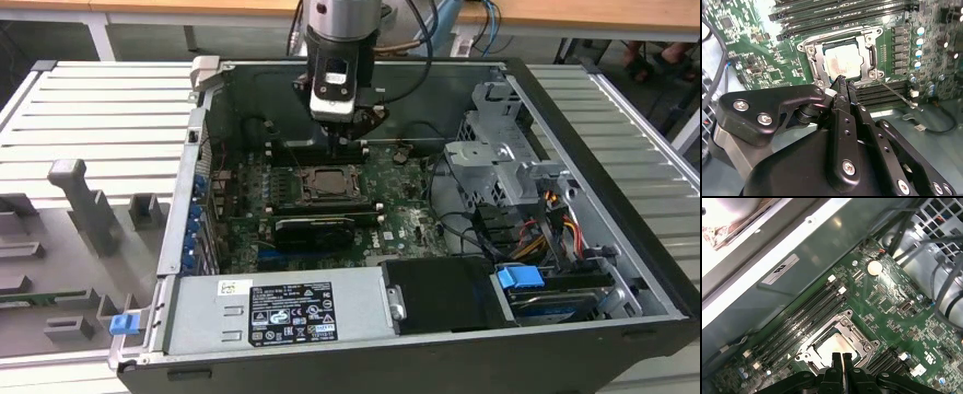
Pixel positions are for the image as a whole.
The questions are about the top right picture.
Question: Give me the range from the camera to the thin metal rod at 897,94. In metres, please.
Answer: The thin metal rod at 897,94 sits about 0.229 metres away.

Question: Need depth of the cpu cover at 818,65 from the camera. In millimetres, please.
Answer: The camera is 203 millimetres from the cpu cover at 818,65.

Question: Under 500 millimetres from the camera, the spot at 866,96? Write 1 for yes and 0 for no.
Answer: 1

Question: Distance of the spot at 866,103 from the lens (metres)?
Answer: It's 0.240 metres away.

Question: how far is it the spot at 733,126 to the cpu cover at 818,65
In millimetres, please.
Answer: Around 150 millimetres.

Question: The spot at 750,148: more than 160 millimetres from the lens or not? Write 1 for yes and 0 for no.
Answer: 0

